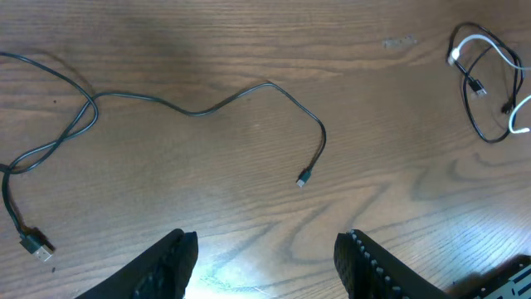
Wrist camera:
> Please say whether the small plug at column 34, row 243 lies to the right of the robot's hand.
no
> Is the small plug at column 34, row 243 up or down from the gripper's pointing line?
down
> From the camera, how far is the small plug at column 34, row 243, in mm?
256 mm
